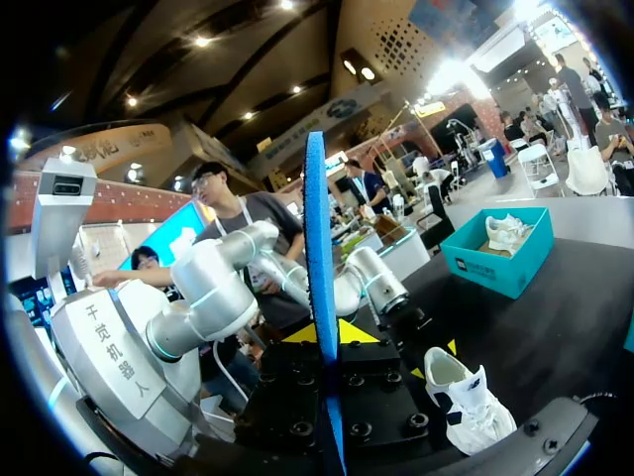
Find the real distance, not the image one, between the point at x=434, y=270 and the point at x=416, y=125. 630 centimeters
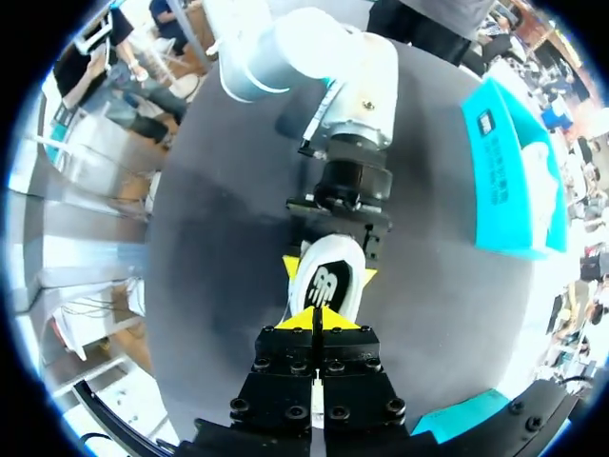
Find the real distance, not the image one, between the shoe at pixel x=328, y=280 and the point at x=393, y=254. 12 centimeters
